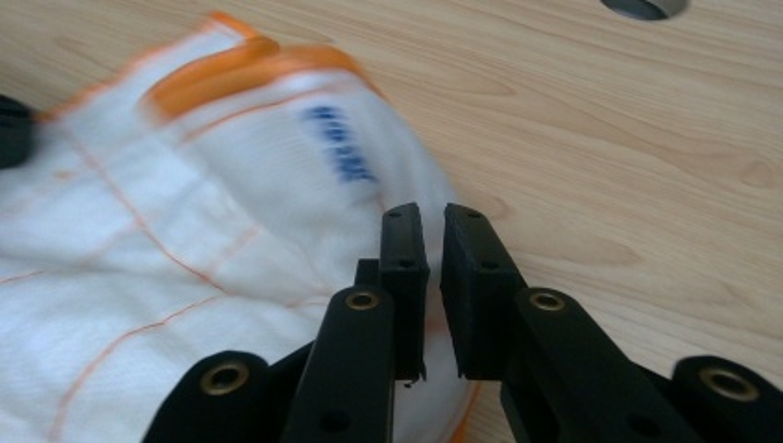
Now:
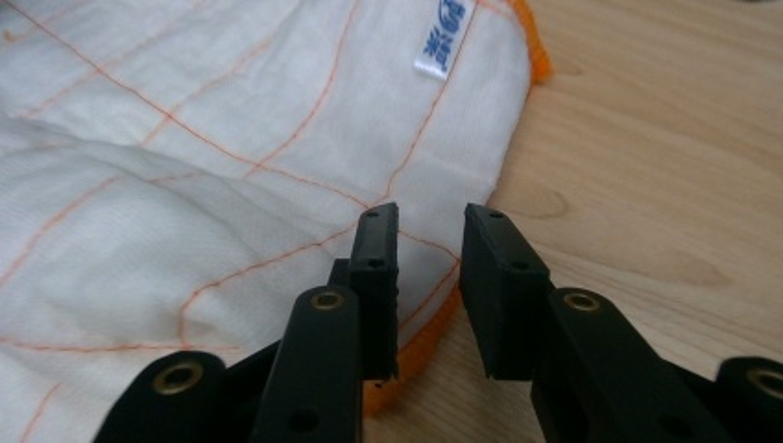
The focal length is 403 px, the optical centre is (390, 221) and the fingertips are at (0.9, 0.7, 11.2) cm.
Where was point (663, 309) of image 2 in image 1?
[589, 287]
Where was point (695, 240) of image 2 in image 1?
[613, 228]
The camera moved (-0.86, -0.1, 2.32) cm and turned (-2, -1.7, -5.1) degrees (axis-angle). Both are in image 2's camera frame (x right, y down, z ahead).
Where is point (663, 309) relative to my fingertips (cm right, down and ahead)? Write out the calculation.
In image 1: (589, 287)
Lens distortion: small
Without the rotation = (589, 287) rotated by (2, 1.7, 5.1) degrees = (597, 292)
Parallax in x = 597 - 663 = -66 px
Pixels from centre = 597 - 390 = 207 px
Depth = (focal length * move right - pixels from centre * move ahead) / parallax = (403 * (-0.86) - 207 * 2.32) / (-66) = (-346.58 - 480.24) / (-66) = -826.82 / (-66) = 12.5 cm
Right of the camera = (x - centre x) * depth / focal length = (663 - 390) * 12.5 / 403 = 8.5 cm
Down from the camera = (y - centre y) * depth / focal length = (309 - 221) * 12.5 / 403 = 2.7 cm
Offset = (right, down, depth) - fingertips = (8.5, 2.7, 12.5) - (0.9, 0.7, 11.2) = (7.6, 2.0, 1.3) cm
Between the fingers? no
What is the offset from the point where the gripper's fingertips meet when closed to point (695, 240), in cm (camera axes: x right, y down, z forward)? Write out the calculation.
In image 1: (613, 228)
Lens distortion: small
Without the rotation = (613, 228) rotated by (2, 1.7, 5.1) degrees = (628, 235)
Parallax in x = 628 - 695 = -67 px
Pixels from centre = 628 - 390 = 238 px
Depth = (focal length * move right - pixels from centre * move ahead) / parallax = (403 * (-0.86) - 238 * 2.32) / (-67) = (-346.58 - 552.16) / (-67) = -898.74 / (-67) = 13.4 cm
Right of the camera = (x - centre x) * depth / focal length = (695 - 390) * 13.4 / 403 = 10.1 cm
Down from the camera = (y - centre y) * depth / focal length = (240 - 221) * 13.4 / 403 = 0.6 cm
Offset = (right, down, depth) - fingertips = (10.1, 0.6, 13.4) - (0.9, 0.7, 11.2) = (9.2, -0.1, 2.2) cm
Between the fingers? no
